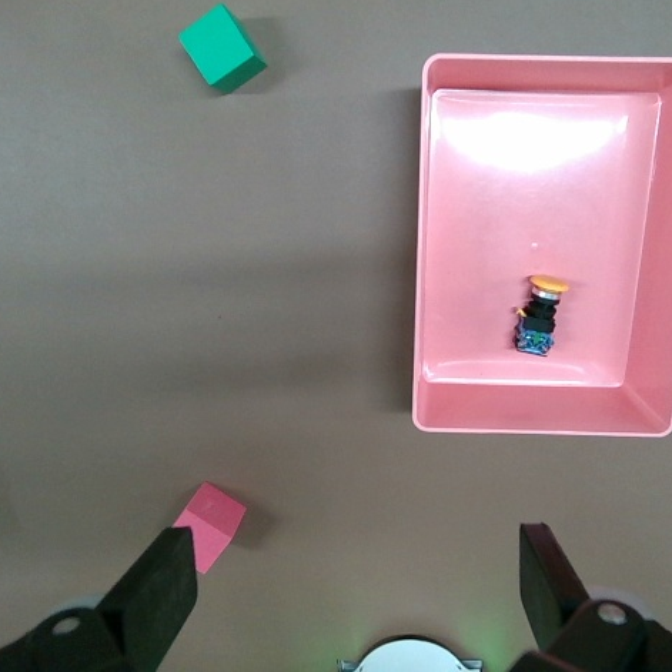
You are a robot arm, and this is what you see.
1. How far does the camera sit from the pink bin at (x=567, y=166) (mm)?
Approx. 542 millimetres.
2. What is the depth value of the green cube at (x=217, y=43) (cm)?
Approx. 47.7 centimetres.
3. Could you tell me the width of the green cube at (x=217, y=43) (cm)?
Approx. 5.1 centimetres.
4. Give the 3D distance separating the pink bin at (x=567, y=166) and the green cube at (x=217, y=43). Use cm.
Approx. 34.2 centimetres.
